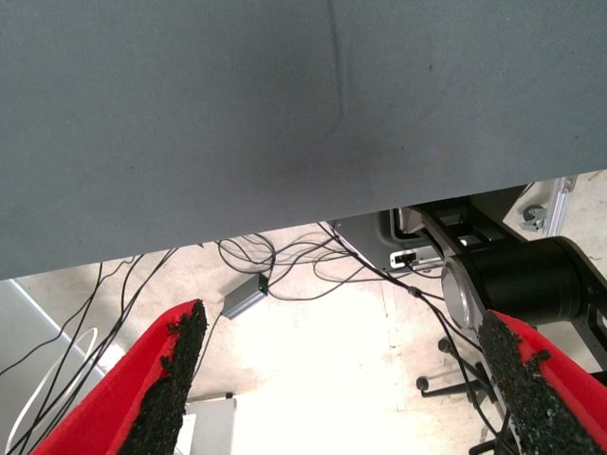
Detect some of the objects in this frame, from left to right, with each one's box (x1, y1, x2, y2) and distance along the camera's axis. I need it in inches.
1. gray metal box: [223, 274, 268, 319]; 55.6 in
2. black cable: [318, 223, 498, 437]; 28.4 in

